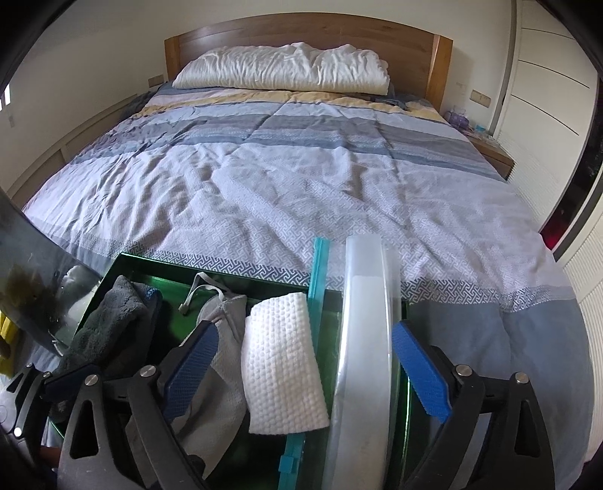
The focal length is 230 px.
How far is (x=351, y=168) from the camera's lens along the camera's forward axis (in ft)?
1.213

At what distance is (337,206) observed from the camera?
0.299m

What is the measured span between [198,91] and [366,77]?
820mm

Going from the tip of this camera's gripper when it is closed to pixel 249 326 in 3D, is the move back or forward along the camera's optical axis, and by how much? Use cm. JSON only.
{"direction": "forward", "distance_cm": 4.2}

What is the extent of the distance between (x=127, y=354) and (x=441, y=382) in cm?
20.6

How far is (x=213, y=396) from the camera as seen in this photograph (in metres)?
0.133

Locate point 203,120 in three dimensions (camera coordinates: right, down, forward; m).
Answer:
(-0.318, -0.438, 0.603)

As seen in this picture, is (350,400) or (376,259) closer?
(350,400)

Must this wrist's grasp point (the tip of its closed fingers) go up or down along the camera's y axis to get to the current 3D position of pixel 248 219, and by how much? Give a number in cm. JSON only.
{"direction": "up", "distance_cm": 8.4}

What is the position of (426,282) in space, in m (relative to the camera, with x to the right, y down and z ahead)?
(0.127, 0.024, 0.221)

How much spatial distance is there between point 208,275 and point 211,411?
0.118 meters

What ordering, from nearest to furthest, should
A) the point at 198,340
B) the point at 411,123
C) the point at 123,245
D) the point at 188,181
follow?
the point at 198,340 < the point at 123,245 < the point at 188,181 < the point at 411,123

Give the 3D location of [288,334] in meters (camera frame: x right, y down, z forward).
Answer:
(-0.010, 0.052, 0.158)

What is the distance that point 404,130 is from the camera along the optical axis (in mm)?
568

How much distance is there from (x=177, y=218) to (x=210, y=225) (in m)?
0.063

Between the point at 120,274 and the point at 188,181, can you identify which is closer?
the point at 120,274

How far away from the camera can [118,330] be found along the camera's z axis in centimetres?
13.7

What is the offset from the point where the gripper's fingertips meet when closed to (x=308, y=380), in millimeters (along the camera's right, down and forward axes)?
(2, 43, 13)

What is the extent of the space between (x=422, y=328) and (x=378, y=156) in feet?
1.168

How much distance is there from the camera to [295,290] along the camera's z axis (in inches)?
7.50

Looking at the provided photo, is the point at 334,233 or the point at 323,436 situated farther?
the point at 334,233

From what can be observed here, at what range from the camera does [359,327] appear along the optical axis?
15.9 cm

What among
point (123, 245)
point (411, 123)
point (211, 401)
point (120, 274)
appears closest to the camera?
point (211, 401)

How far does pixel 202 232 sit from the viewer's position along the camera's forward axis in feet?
0.885

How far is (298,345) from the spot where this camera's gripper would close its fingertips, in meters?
0.034

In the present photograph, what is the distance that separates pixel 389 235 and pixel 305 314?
15.7 cm

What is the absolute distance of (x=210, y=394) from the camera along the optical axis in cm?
13.3
